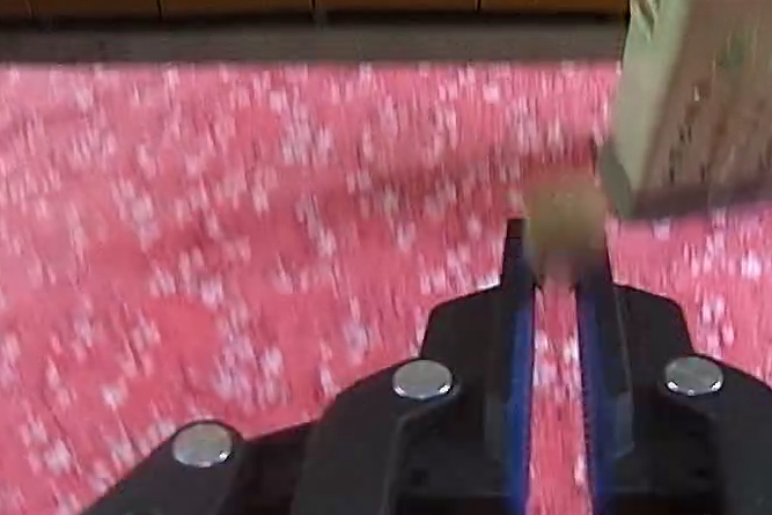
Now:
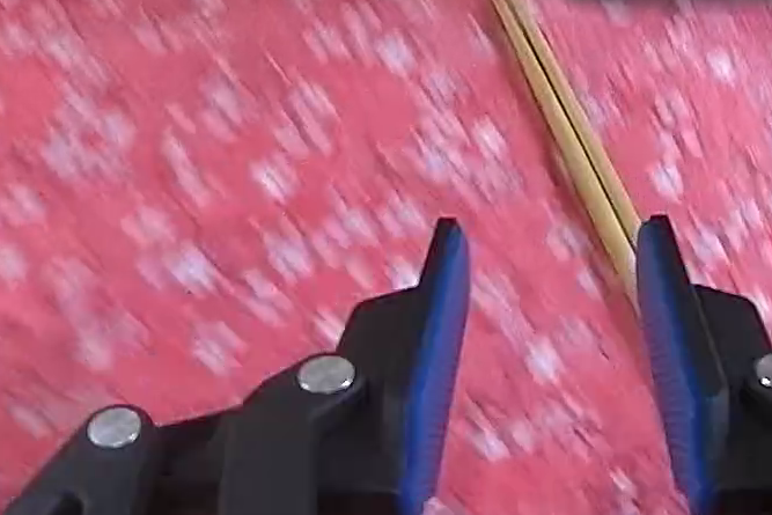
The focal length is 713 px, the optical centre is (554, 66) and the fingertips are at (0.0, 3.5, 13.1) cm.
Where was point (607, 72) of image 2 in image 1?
[659, 285]
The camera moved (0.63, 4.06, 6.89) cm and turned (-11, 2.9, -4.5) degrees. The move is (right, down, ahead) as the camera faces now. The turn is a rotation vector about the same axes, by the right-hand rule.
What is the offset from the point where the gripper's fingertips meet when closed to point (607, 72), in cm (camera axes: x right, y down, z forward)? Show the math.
In image 1: (659, 285)
Lens distortion: too large to triangulate
Depth ~ 27.3 cm
Right of the camera = (x - centre x) * depth / focal length = (607 - 554) * 27.3 / 713 = 2.0 cm
Down from the camera = (y - centre y) * depth / focal length = (72 - 66) * 27.3 / 713 = 0.2 cm
From the fingertips = (right, down, depth) - fingertips = (2.0, 0.2, 27.3) - (0.0, 3.5, 13.1) = (2.0, -3.3, 14.2) cm
Between the fingers? no
